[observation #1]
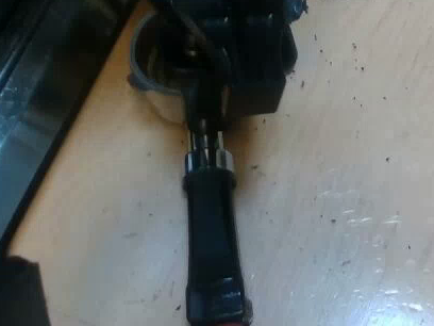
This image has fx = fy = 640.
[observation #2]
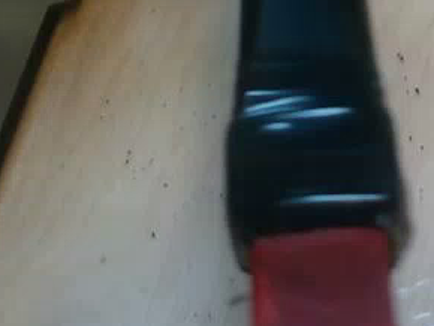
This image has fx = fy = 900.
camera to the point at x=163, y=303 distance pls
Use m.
0.290m.
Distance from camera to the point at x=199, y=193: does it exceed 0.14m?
Yes.
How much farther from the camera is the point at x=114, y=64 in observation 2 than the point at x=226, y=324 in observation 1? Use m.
0.046m.
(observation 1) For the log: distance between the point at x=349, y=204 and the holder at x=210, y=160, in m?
0.070m.
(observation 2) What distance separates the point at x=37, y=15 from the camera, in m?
0.320m.
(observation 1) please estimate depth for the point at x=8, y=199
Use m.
0.309m.
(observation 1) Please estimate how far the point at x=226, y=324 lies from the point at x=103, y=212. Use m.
0.085m.
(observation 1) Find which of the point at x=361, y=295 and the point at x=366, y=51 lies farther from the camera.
The point at x=366, y=51.
